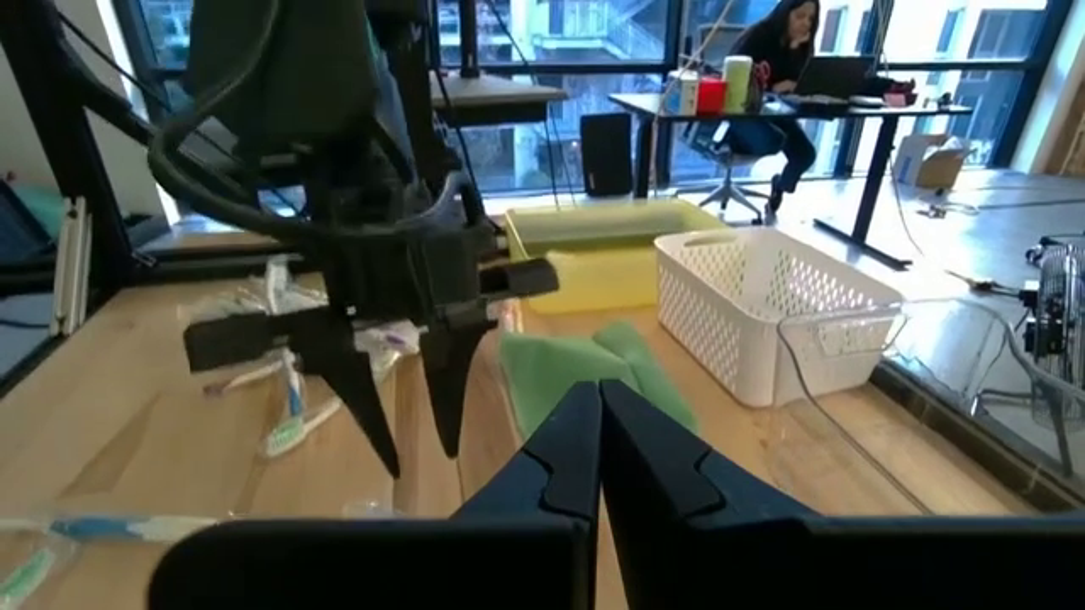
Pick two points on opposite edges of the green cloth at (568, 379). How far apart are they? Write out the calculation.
Physical size ≈ 13.2 cm
Opposite edges: (507, 382), (666, 376)
Apparent size = √((666 − 507)² + (382 − 376)²) = 159 px
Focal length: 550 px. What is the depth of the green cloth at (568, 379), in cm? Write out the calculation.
Depth = focal length × physical size ÷ apparent size = 550 × 13.2 ÷ 159 = 45.7 cm
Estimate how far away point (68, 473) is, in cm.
37.0
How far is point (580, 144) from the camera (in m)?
3.274
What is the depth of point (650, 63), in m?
3.487
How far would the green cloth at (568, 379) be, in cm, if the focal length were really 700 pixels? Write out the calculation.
Depth = focal length × physical size ÷ apparent size = 700 × 13.2 ÷ 159 = 58.1 cm
